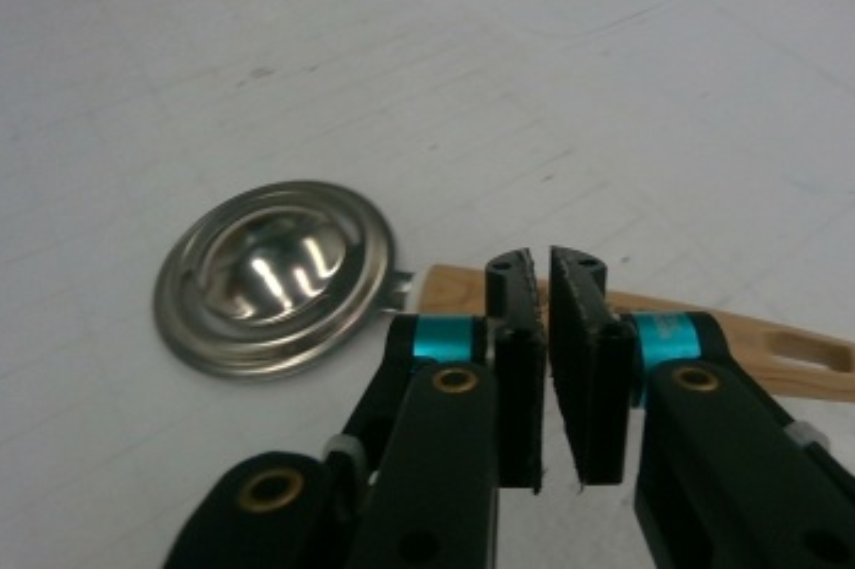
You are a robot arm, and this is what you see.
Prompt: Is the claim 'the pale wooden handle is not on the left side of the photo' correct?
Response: yes

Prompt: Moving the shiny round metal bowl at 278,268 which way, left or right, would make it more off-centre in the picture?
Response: left

